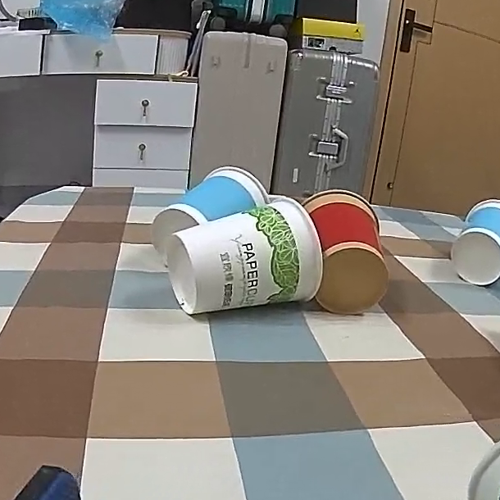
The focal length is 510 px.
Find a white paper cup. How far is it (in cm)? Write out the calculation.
Pixel: (257, 256)
Edges: (239, 213), (250, 305)
Size in pixels = sqrt((250 - 239)**2 + (305 - 213)**2) = 93 px
Actual size ~ 5.9 cm
Depth = focal length * actual size / size in pixels = 510 * 5.9 / 93 = 32.4 cm
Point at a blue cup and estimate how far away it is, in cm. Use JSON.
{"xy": [229, 189], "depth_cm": 39.4}
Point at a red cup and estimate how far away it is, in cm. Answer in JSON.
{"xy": [352, 286], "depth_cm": 34.5}
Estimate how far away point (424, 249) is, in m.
0.536
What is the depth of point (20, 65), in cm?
133.6
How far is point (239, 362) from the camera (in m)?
0.282
